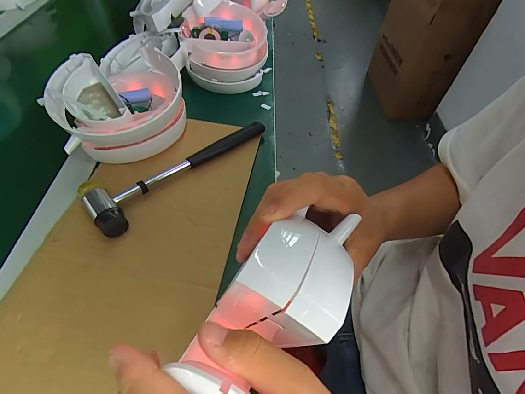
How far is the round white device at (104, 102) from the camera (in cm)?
40.0
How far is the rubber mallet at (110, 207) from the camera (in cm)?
37.8
